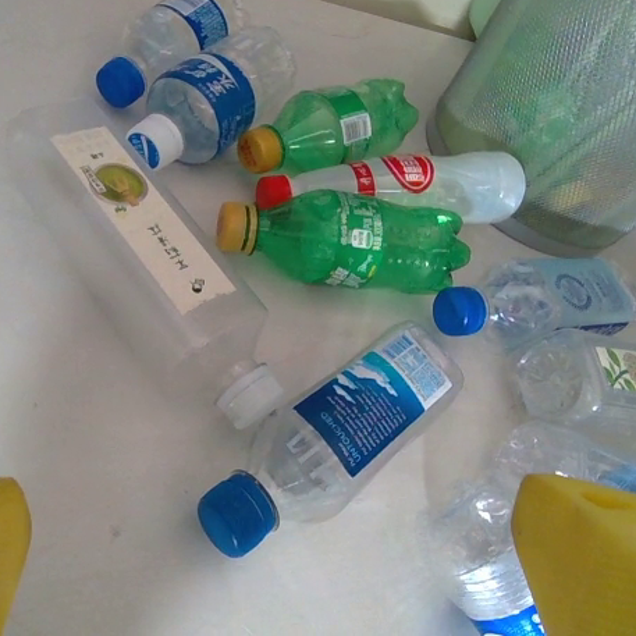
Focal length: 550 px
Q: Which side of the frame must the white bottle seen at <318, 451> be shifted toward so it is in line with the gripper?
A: left
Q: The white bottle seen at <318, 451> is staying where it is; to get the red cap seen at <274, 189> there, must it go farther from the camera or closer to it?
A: closer
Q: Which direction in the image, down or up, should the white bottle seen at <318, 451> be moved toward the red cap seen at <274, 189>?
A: up
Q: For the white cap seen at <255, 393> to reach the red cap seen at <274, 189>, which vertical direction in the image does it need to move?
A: up
